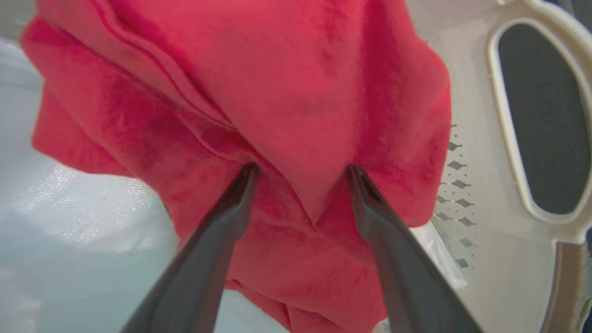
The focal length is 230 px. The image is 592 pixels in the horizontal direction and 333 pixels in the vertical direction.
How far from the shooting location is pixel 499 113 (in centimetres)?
11.0

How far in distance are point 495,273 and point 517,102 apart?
9.6cm

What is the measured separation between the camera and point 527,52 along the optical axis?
0.305ft

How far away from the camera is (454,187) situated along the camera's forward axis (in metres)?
0.143

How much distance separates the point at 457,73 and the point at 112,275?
0.219m

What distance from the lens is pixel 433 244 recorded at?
15.5cm

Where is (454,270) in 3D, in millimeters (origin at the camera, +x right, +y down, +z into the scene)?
(102, 73, 143)

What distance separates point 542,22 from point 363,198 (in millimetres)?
102

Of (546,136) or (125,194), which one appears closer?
(546,136)

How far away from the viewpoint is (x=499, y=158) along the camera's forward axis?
0.117m

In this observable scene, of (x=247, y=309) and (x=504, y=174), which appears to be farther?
(x=247, y=309)

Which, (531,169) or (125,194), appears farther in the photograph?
(125,194)

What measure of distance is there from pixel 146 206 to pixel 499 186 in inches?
7.99

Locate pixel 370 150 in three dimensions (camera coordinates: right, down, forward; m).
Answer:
(0.032, -0.004, 0.100)

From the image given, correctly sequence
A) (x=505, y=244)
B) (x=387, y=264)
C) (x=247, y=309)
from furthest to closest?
(x=247, y=309) > (x=505, y=244) > (x=387, y=264)

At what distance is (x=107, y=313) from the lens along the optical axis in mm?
116

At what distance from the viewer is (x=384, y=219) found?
0.245 ft

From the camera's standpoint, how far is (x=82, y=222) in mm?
119

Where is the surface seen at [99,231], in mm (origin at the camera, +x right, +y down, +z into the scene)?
(-112, 41, 122)

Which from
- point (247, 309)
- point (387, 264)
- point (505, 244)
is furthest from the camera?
point (247, 309)

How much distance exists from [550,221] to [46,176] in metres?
0.254

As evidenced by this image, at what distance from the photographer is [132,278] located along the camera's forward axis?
12.5 cm

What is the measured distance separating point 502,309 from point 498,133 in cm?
9.6
